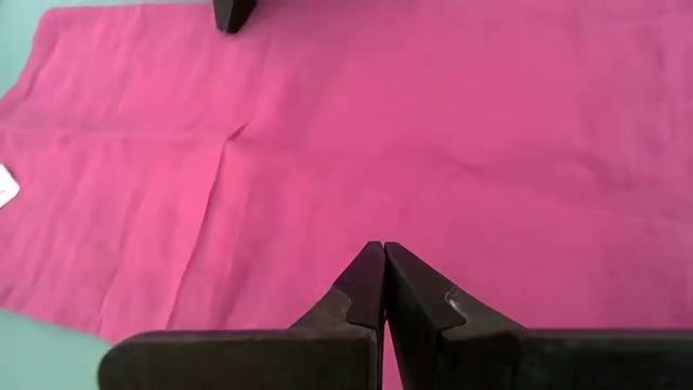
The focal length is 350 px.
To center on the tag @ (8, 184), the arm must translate left.
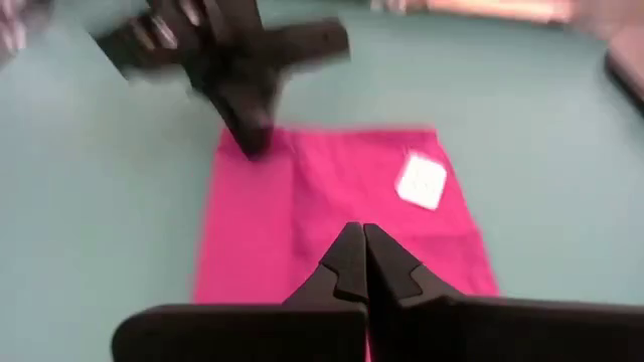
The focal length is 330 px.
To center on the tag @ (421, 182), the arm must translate right.
